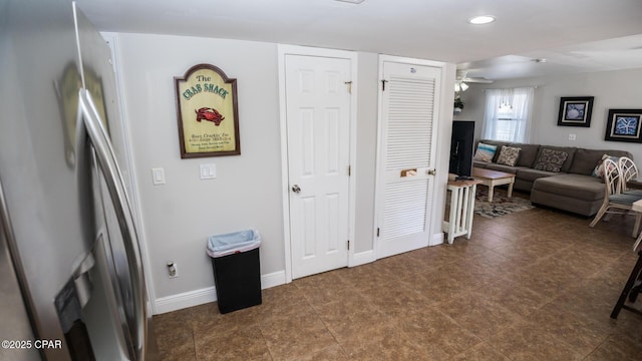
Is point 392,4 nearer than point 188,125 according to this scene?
Yes

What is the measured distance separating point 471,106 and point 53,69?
8.35m

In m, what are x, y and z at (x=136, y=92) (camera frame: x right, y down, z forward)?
(-1.22, -0.58, 2.04)

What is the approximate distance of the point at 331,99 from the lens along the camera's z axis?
8.66 ft

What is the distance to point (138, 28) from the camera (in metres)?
1.88

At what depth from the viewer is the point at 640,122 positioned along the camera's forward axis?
4.92 m

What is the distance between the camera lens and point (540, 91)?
619 cm

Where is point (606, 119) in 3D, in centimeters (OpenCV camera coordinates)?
(495, -105, 532)

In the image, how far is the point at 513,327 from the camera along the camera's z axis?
2.19 m

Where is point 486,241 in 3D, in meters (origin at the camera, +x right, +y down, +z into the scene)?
(1.97, 0.73, 3.67)

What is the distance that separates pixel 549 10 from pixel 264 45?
1772 millimetres

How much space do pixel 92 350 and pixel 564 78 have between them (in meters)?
7.60

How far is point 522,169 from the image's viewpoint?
5836 mm

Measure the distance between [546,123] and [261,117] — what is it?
6.29 metres

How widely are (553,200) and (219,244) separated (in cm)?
502

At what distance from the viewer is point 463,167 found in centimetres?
353

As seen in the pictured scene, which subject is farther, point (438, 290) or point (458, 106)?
point (458, 106)

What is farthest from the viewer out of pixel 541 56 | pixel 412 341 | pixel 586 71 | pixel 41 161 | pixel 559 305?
pixel 586 71

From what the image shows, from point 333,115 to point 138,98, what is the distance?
4.81 feet

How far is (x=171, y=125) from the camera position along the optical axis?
2156 mm

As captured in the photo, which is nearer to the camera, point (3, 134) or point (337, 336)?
point (3, 134)

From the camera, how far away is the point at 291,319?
90.0 inches

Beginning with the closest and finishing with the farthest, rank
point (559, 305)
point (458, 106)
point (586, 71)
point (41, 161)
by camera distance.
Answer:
point (41, 161), point (559, 305), point (586, 71), point (458, 106)
